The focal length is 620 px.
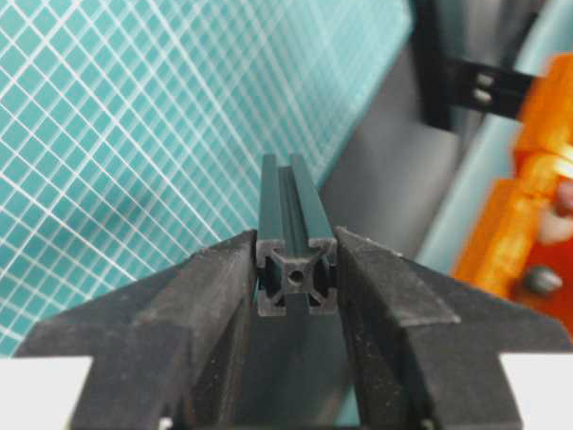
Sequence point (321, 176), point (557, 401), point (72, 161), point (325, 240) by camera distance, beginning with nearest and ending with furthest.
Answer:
point (557, 401), point (325, 240), point (72, 161), point (321, 176)

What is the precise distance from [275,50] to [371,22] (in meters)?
0.110

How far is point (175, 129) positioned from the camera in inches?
11.68

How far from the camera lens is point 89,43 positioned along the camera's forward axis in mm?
242

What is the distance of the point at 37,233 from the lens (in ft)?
0.814

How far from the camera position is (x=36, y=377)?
0.078 m

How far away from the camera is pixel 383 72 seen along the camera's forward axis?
467 millimetres

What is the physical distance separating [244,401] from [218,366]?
0.350 m

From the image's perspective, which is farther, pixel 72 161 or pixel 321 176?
pixel 321 176

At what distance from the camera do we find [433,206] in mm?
677

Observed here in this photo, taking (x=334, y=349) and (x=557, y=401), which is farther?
(x=334, y=349)

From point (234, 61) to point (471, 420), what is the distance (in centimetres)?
26.9

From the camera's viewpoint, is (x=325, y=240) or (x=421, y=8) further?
(x=421, y=8)

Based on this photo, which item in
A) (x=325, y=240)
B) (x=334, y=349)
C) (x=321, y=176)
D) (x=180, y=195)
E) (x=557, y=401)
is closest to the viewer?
(x=557, y=401)

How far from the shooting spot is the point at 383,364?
0.359 feet

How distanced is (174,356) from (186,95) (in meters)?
0.230

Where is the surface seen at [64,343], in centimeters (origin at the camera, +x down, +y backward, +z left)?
(1.7, -8.2, 2.9)

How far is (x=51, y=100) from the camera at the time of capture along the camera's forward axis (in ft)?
0.772

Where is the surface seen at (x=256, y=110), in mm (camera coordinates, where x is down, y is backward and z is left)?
(-59, -348, 17)

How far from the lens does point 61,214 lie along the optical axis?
0.255m

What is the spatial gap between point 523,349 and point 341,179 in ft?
1.281

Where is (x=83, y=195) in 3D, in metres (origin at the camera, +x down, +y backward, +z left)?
(-0.008, -0.262, 0.086)

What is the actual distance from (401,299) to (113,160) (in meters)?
0.200
